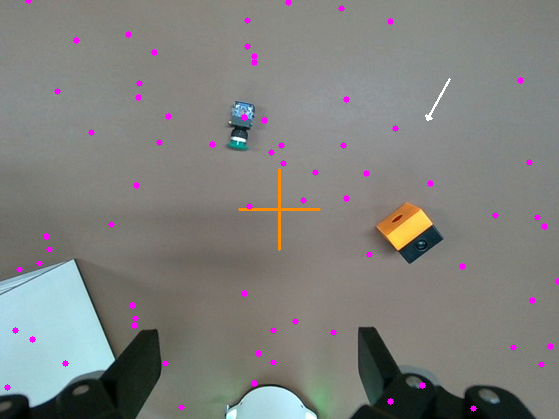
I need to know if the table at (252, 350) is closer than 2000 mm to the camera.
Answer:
Yes
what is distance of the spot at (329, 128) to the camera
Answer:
599 mm
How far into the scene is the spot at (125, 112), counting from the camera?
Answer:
607 mm
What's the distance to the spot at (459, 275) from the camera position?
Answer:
642 mm
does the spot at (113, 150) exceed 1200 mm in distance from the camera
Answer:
No
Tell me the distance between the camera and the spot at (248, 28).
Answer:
573 mm
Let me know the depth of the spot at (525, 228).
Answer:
619 mm
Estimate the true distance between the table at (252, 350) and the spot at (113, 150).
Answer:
475 mm
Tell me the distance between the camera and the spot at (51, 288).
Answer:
575 mm
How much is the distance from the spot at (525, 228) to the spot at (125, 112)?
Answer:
763 mm
